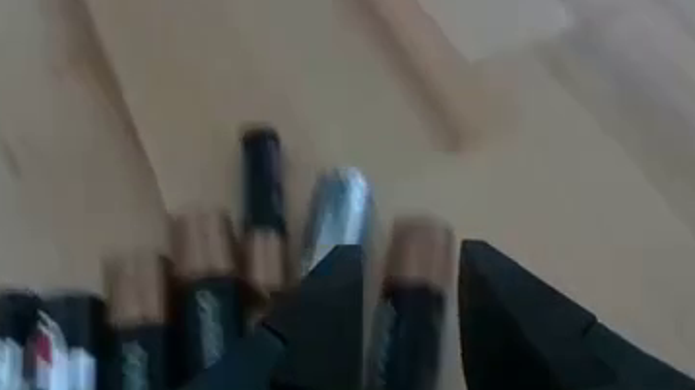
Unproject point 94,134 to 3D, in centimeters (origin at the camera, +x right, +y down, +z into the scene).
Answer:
(-6.6, -1.6, 16.2)

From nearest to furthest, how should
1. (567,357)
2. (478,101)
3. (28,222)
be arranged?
1. (567,357)
2. (28,222)
3. (478,101)

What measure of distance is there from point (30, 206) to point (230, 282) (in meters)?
0.057

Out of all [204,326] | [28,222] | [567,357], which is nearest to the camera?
[567,357]

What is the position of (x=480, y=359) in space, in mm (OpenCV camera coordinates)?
(18, 23, 90)

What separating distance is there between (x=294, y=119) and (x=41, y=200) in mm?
66

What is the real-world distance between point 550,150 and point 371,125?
0.154 feet

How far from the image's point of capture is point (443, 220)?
0.153m

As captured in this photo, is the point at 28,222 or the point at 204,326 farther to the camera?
the point at 28,222

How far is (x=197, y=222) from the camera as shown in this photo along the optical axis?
0.453 ft

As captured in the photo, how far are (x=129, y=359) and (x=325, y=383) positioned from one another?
0.069m

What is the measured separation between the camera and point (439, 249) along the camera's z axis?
14.1cm

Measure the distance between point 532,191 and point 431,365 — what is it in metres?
0.055

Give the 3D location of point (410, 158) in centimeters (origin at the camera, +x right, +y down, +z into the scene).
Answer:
(1.6, -1.0, 16.2)

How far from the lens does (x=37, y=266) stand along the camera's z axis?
0.142 m

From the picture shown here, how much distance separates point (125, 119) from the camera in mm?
165

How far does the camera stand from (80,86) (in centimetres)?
17.0

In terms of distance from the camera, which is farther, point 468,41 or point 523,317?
point 468,41

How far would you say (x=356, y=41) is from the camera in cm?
18.3

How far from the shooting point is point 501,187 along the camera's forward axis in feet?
0.521

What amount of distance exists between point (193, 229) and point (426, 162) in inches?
2.40

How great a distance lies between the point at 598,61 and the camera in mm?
183
